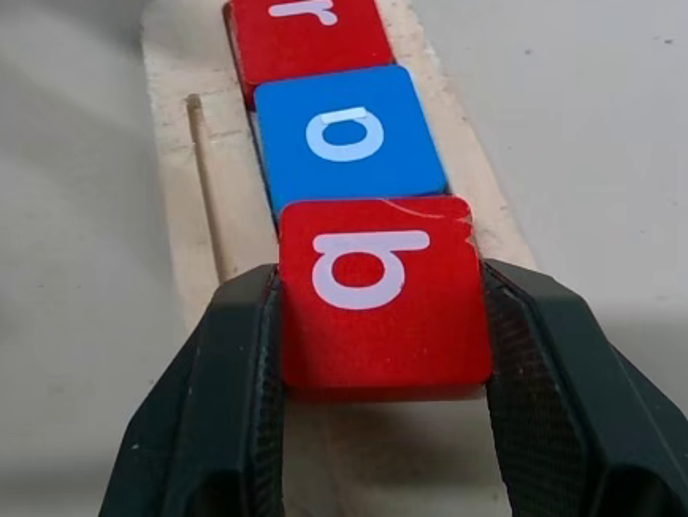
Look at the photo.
straight-line distance the surface at (54, 302) to the surface at (311, 384) - 5.2 cm
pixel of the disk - not in frame
